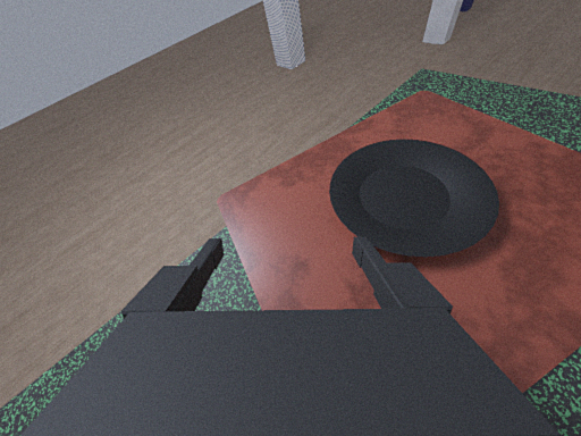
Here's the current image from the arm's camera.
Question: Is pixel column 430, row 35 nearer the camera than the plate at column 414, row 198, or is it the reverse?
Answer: plate at column 414, row 198

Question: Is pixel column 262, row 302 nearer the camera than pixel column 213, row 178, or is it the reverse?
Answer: pixel column 262, row 302

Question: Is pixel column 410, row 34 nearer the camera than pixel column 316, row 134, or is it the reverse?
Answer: pixel column 316, row 134

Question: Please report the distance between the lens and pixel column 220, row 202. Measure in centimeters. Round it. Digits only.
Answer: 34

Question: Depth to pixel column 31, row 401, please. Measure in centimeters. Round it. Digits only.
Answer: 23

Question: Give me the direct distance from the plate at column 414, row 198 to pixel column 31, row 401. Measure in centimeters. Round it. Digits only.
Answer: 49

